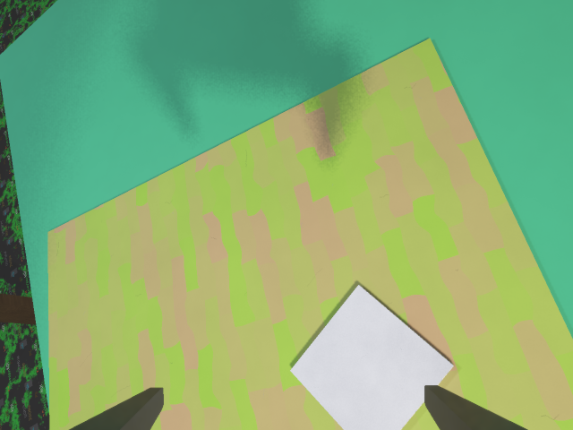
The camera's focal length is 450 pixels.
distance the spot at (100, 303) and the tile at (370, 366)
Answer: 0.266 m
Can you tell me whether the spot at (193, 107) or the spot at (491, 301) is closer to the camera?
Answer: the spot at (491, 301)
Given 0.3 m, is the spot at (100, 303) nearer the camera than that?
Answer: no
